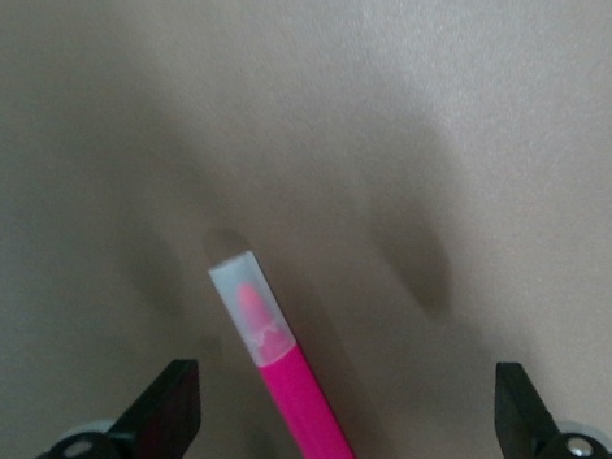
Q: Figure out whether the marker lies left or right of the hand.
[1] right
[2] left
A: 2
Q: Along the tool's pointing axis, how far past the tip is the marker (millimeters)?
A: 6 mm.
